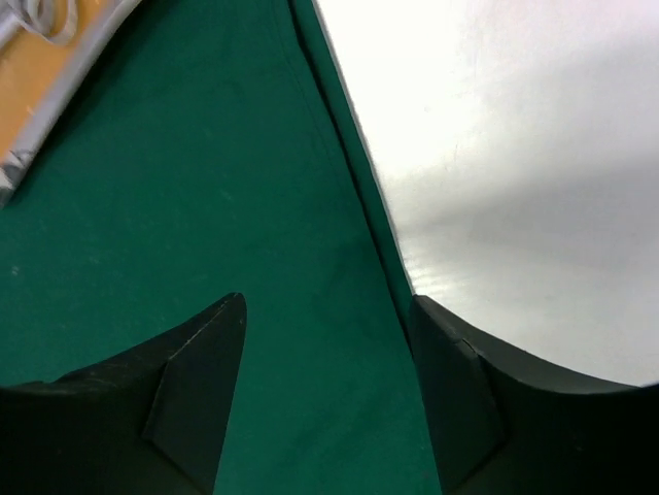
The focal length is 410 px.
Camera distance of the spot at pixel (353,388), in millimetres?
approximately 215 millimetres
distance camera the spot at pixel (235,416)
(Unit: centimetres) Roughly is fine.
approximately 25 centimetres
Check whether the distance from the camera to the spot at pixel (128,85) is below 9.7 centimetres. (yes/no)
no
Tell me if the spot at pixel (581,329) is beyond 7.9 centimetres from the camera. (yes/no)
yes
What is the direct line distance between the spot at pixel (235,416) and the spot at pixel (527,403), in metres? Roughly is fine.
approximately 0.23 metres
